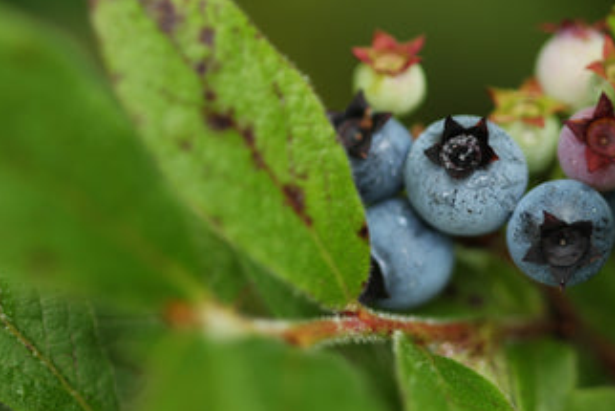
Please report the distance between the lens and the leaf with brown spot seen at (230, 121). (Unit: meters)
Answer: Around 0.094 m.
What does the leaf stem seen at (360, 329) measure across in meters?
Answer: I'd put it at 0.002 m.
